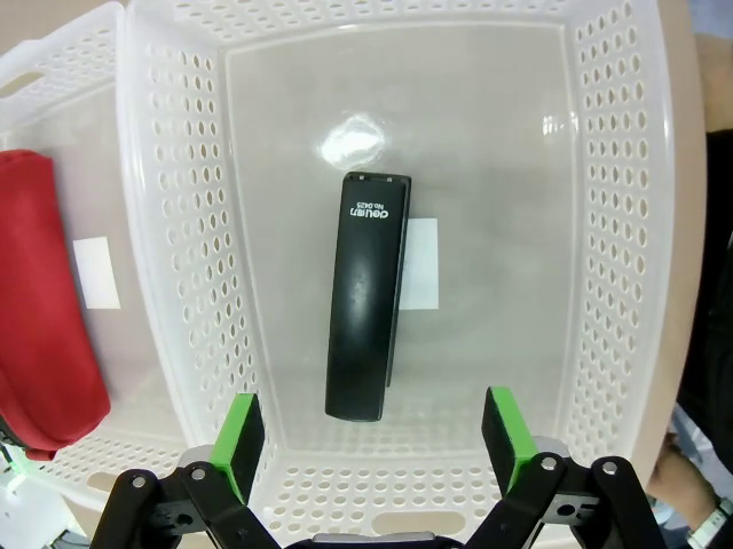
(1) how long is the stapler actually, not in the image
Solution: 0.115 m
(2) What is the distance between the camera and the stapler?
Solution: 0.182 m
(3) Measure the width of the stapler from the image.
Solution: 0.029 m
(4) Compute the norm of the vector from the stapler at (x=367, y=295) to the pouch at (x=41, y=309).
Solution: 0.216 m
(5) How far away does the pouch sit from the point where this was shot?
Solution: 0.213 m
